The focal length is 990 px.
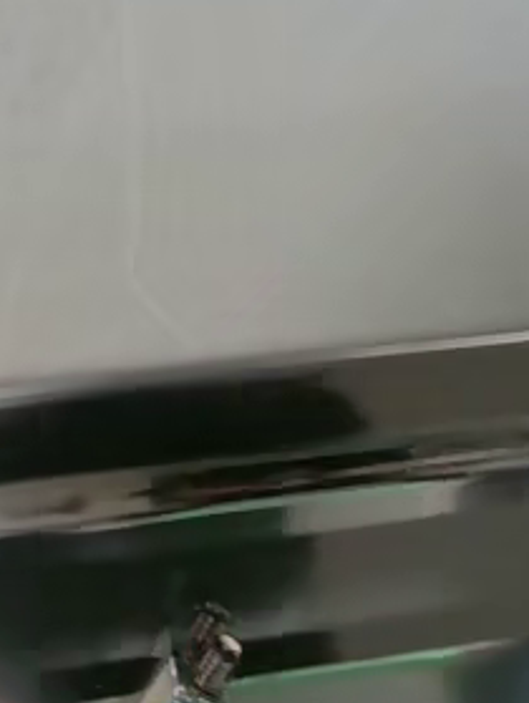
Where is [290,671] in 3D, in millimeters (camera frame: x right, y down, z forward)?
(4, 52, 159)

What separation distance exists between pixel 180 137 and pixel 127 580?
67 mm

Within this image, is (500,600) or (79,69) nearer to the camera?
(79,69)

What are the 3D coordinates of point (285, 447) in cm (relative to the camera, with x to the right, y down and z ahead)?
(0.3, 1.2, 12.0)

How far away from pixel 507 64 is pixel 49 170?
6.8cm

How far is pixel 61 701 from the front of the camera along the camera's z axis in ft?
0.503

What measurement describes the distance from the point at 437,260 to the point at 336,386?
41 millimetres

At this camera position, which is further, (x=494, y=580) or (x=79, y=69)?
(x=494, y=580)

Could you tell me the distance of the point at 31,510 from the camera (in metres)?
0.146

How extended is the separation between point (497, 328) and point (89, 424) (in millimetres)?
70

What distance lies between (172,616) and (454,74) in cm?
9.2

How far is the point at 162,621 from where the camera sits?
15.4cm

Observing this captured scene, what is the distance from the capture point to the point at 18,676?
0.151 meters

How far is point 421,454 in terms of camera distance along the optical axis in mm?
155

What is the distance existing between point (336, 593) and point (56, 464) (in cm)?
6.1

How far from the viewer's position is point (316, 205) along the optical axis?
0.146 metres

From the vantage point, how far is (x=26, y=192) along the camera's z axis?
0.139 meters

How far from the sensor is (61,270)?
0.142m

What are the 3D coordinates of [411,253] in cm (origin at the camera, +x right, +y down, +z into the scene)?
(2.2, -1.5, 15.0)

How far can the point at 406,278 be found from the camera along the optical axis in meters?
0.151
